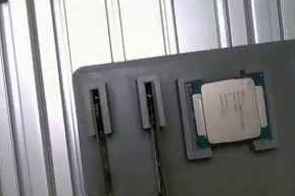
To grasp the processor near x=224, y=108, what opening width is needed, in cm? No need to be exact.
5 centimeters
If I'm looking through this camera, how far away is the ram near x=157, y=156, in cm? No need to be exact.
27 centimeters
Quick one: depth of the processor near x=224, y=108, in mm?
274 millimeters
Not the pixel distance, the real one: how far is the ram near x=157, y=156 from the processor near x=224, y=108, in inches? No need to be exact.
2 inches
